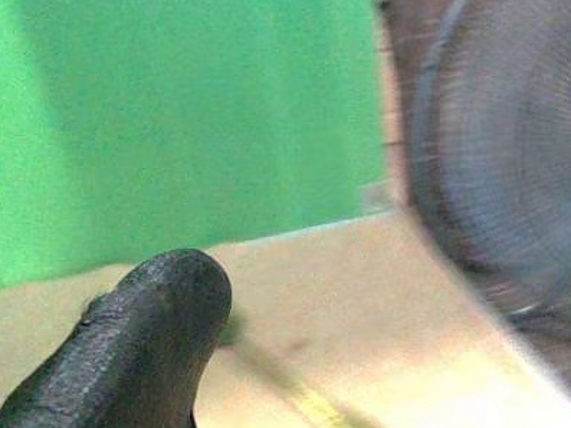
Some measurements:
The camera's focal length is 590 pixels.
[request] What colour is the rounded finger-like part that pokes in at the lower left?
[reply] It is black.
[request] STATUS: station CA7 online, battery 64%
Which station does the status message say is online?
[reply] The station that is online is CA7.
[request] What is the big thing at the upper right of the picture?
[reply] A round grey object with fine curved ridges, possibly a fan
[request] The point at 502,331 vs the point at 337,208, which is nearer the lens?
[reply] The point at 502,331
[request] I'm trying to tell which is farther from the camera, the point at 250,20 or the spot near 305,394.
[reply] The point at 250,20
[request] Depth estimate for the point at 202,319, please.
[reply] Around 9.3 cm
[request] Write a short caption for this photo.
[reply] Blurry wrist-camera view of a tabletop beside a green surface
